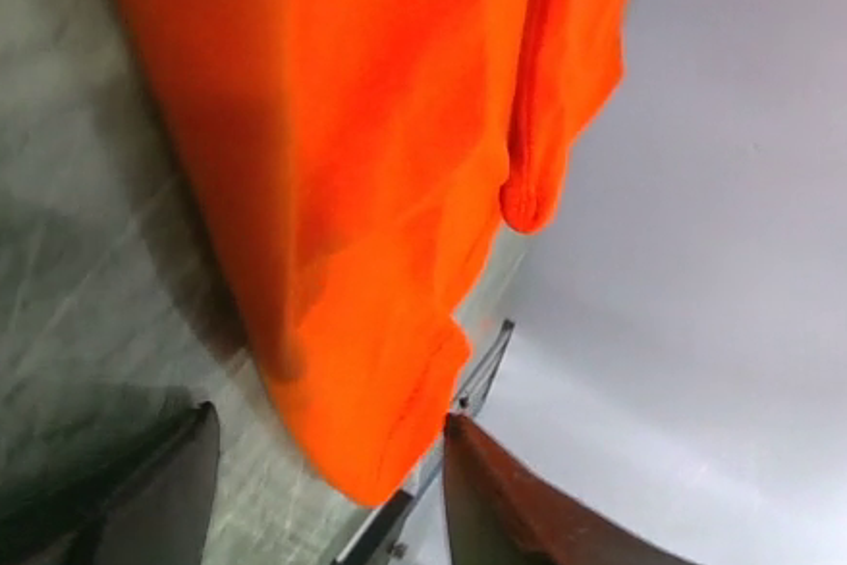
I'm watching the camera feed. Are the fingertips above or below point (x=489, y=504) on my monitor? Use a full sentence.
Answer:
The fingertips appear above point (x=489, y=504) in the photo.
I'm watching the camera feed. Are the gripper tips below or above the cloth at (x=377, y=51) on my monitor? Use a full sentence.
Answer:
The gripper tips appear below the cloth at (x=377, y=51) in the picture.
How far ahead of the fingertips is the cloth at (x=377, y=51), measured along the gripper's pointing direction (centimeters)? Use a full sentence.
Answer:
The forward distance from the fingertips along the gripper's pointing direction to the cloth at (x=377, y=51) is 4.1 centimeters.
